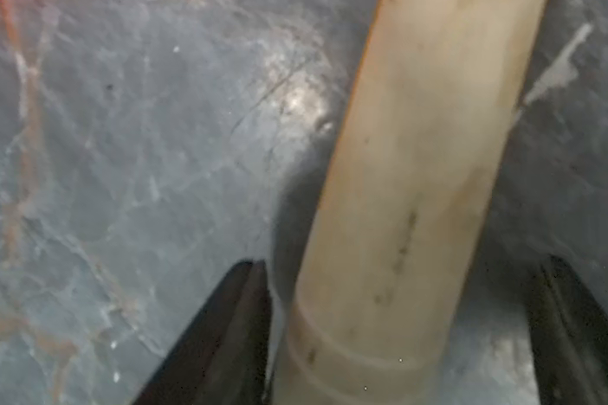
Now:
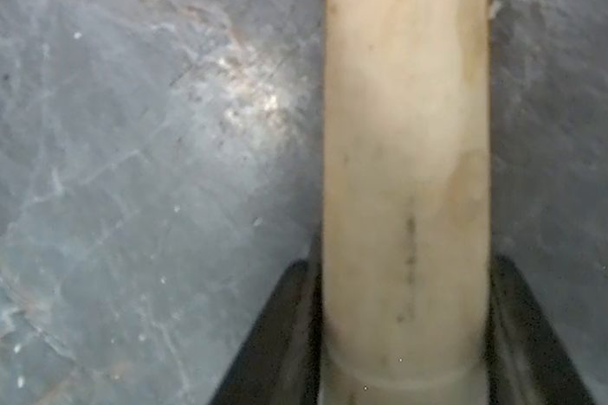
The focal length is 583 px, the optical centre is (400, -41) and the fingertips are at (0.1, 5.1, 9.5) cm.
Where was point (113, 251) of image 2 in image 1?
[204, 256]
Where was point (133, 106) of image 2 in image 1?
[227, 119]
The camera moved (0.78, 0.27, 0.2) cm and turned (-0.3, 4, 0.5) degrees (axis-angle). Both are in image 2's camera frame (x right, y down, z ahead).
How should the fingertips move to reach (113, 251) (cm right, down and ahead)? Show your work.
Match in image 1: (204, 256)
Lens distortion: small
Without the rotation = (204, 256) rotated by (0.3, -4, -0.5) degrees = (161, 262)
Shift in x = 161 − 113 = 48 px
Pixels from centre = 161 − 400 = -239 px
Depth = (focal length × move right − pixels from centre × move ahead) / shift = (583 × 0.78 − (-239) × 0.2) / 48 = (454.74 − (-47.8)) / 48 = 502.54 / 48 = 10.5 cm
Right of the camera ≈ -5.2 cm
Down from the camera ≈ 4.9 cm
Offset = (right, down, depth) − fingertips = (-5.2, 4.9, 10.5) − (0.1, 5.1, 9.5) = (-5.3, -0.2, 1.0) cm
Is that point where the fingertips would close? no
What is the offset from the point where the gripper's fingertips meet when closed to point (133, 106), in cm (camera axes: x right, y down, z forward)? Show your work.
Match in image 1: (227, 119)
Lens distortion: small
Without the rotation = (227, 119) rotated by (0.3, -4, -0.5) degrees = (183, 121)
Shift in x = 183 − 133 = 50 px
Pixels from centre = 183 − 400 = -217 px
Depth = (focal length × move right − pixels from centre × move ahead) / shift = (583 × 0.78 − (-217) × 0.2) / 50 = (454.74 − (-43.4)) / 50 = 498.14 / 50 = 10.0 cm
Right of the camera ≈ -4.6 cm
Down from the camera ≈ 2.3 cm
Offset = (right, down, depth) − fingertips = (-4.6, 2.3, 10.0) − (0.1, 5.1, 9.5) = (-4.7, -2.8, 0.5) cm
Is that point where the fingertips would close? no
